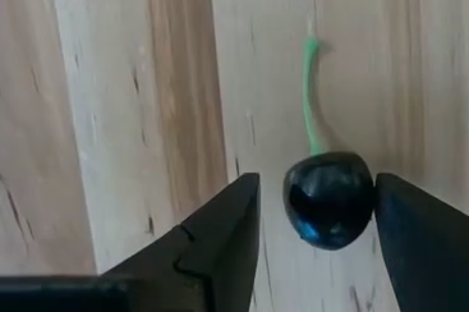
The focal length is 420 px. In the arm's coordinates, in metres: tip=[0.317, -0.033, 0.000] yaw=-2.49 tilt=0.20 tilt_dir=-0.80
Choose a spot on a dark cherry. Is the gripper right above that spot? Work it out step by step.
Dark cherry: at (326, 200)
Spot straight below the gripper: (326, 195)
Error right in the picture ≈ 0.000 m
Error up in the picture ≈ 0.001 m
Picture right, in the arm's axes = (cos(yaw), sin(yaw)) = (cos(-2.49), sin(-2.49)) = (-0.795, -0.606)
Picture up, in the arm's axes = (-sin(yaw), cos(yaw)) = (0.606, -0.795)
Move = error right × picture right + error up × picture up = 0.000 × (-0.795, -0.606) + 0.001 × (0.606, -0.795) = (0.001, -0.001) m
Goal = tip + move = (0.317, -0.033) + (0.001, -0.001) = (0.318, -0.034) m
Length of the move = √(0.001² + (-0.001)²) = 0.001 m
Lined up (within 0.02 m)? 0.001 < 0.02, so yes
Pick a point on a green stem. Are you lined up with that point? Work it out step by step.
Green stem: at (308, 93)
Spot straight below the gripper: (326, 195)
Error right in the picture ≈ -0.004 m
Error up in the picture ≈ 0.026 m
Picture right, in the arm's axes = (cos(yaw), sin(yaw)) = (cos(-2.49), sin(-2.49)) = (-0.795, -0.606)
Picture up, in the arm's axes = (-sin(yaw), cos(yaw)) = (0.606, -0.795)
Move = error right × picture right + error up × picture up = -0.004 × (-0.795, -0.606) + 0.026 × (0.606, -0.795) = (0.019, -0.018) m
Goal = tip + move = (0.317, -0.033) + (0.019, -0.018) = (0.336, -0.051) m
Length of the move = √(0.019² + (-0.018)²) = 0.026 m
Lined up (within 0.02 m)? 0.026 ≥ 0.02, so no
